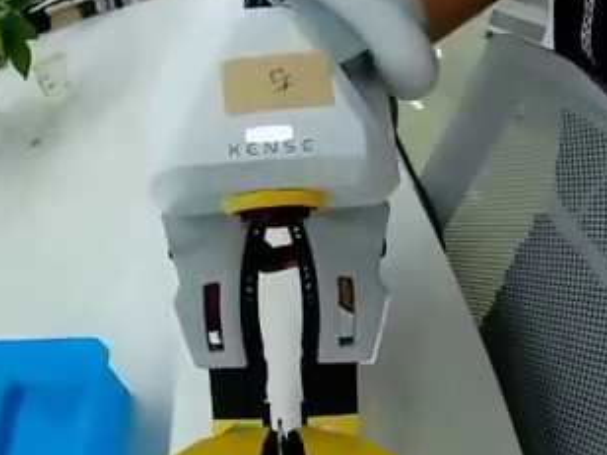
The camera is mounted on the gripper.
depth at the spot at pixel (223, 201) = 3.9 in
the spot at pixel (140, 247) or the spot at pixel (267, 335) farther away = the spot at pixel (140, 247)
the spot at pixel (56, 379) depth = 8.6 in
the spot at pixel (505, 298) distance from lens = 12.6 in
